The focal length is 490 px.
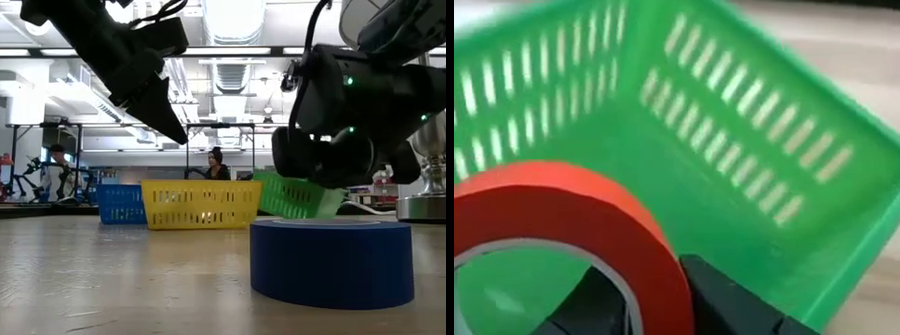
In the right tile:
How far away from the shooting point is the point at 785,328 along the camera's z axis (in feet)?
0.247

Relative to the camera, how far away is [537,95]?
0.525 ft

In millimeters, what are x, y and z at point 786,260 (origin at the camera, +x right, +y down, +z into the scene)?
(37, 32, 173)

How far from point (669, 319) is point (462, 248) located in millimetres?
38

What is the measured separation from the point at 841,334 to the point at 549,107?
0.398ft

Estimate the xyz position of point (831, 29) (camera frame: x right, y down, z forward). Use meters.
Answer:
(0.092, -0.083, 0.314)

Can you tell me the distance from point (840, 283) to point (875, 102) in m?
0.168

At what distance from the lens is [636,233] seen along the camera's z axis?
0.081m

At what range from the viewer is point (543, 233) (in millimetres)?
79

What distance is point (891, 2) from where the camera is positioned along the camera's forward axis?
13.35 inches

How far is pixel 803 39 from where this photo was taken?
303mm

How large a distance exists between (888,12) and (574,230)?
313 mm

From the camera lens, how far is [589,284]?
89 millimetres

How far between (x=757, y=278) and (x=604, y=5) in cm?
10.4

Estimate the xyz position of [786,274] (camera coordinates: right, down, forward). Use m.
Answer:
(0.036, 0.036, 0.169)

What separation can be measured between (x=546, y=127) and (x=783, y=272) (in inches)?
3.80

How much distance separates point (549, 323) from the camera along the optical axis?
0.233 ft

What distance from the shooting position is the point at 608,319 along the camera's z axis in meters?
0.074
